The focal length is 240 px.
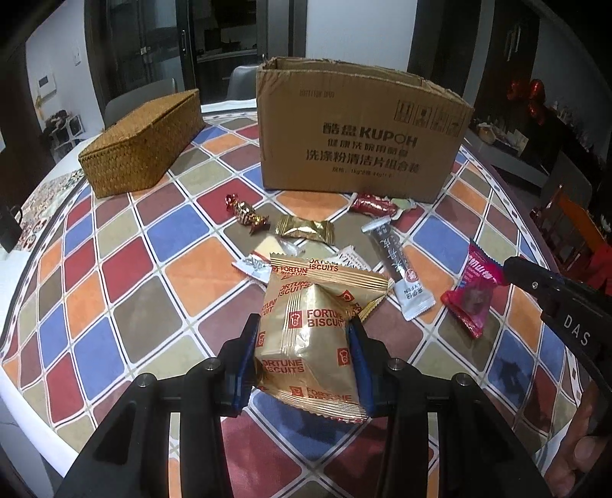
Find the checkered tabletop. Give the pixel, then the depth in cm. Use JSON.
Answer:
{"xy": [126, 268], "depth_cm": 20.9}

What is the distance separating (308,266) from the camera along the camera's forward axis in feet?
0.357

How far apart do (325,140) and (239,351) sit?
21.4 cm

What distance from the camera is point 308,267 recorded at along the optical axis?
10.7cm

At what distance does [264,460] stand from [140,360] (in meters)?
0.130

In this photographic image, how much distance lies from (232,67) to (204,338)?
11.393ft

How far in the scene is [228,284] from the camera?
0.204 m

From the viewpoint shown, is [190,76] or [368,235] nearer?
[368,235]

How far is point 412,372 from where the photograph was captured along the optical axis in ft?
0.223

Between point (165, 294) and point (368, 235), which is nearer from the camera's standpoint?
point (165, 294)

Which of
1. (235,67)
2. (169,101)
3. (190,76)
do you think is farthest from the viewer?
(235,67)

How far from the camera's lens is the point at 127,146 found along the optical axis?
0.230 metres

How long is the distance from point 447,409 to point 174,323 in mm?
202

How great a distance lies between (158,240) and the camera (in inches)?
9.15

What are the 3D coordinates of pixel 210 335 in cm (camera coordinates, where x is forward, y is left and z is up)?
(17.5, 7.5, -6.1)

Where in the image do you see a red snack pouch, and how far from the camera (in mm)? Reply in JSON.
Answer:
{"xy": [472, 291], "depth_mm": 160}

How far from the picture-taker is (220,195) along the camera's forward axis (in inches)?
10.95

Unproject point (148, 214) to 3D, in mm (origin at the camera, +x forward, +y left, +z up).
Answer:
(259, 204, 60)

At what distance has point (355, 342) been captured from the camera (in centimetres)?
8.9
